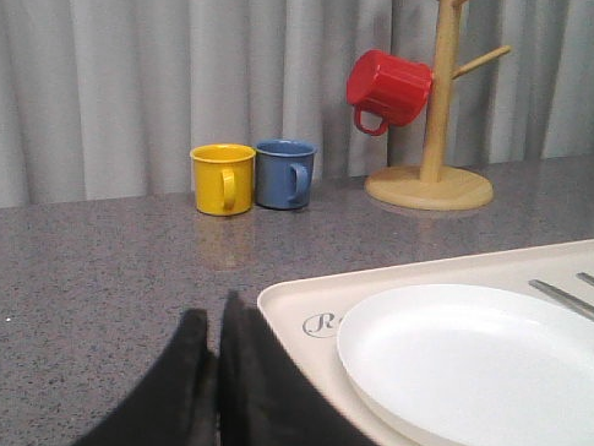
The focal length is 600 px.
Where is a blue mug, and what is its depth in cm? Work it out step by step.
Position in the image: (285, 161)
Edges: (256, 173), (311, 173)
Span in pixels = 311 − 256 = 55 px
True span ≈ 6.7 cm
Distance from the camera = focal length × true span ÷ span in pixels = 600 × 6.7 ÷ 55 = 73.1 cm
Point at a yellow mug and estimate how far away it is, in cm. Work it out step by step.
Position in the image: (222, 164)
Edges: (195, 179), (252, 179)
Span in pixels = 252 − 195 = 57 px
True span ≈ 6.7 cm
Distance from the camera = focal length × true span ÷ span in pixels = 600 × 6.7 ÷ 57 = 70.5 cm
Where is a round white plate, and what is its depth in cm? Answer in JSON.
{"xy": [497, 379], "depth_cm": 39.2}
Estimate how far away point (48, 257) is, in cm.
59.6
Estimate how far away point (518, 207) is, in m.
0.704
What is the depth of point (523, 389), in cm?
38.1
